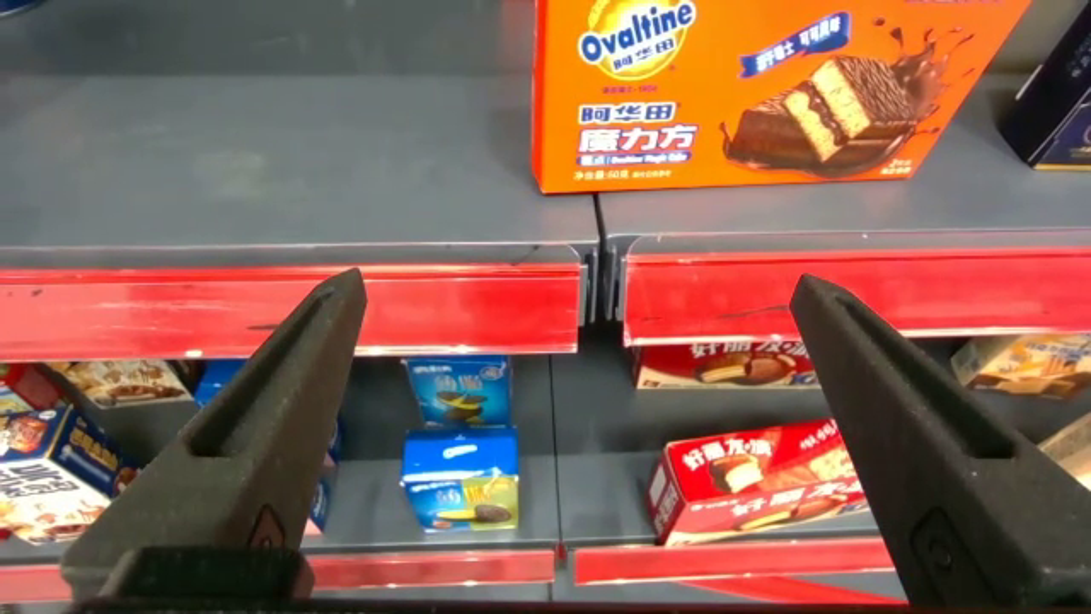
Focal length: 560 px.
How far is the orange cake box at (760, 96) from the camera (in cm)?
22.7
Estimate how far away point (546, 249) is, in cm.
22.9
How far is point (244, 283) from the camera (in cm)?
22.5
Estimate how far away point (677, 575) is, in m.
0.55
